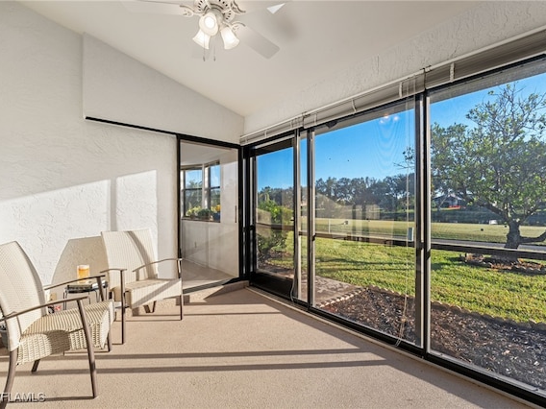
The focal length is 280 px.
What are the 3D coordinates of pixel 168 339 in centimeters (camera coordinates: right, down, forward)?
(-95, 125, 262)

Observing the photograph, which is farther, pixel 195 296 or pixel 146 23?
pixel 195 296

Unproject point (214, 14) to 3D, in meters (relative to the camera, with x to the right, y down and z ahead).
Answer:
(-0.37, -1.22, 1.82)

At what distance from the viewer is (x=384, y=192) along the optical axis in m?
2.48

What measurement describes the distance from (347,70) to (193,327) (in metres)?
2.99

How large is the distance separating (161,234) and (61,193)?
1.10 m

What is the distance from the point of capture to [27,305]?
1960 mm

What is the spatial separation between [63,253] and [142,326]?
1.10 metres

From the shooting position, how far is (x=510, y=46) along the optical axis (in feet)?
5.50

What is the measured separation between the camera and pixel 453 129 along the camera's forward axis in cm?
205

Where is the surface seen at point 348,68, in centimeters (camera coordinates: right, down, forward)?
(74, -133, 270)

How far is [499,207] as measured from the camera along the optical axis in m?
1.83

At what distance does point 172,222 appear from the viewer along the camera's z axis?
3.67 metres

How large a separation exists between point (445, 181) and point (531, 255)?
707 mm

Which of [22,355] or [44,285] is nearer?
[22,355]

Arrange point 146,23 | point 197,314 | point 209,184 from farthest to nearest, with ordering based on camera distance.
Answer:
point 209,184
point 197,314
point 146,23

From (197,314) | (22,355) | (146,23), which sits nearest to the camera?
(22,355)

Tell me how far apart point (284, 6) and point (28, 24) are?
2537 mm

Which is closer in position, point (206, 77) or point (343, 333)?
point (343, 333)

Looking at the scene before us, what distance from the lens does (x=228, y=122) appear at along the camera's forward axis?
4.08 meters

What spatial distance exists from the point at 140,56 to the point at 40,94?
1.06 meters

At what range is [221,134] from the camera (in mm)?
4016

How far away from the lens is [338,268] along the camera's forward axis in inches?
116
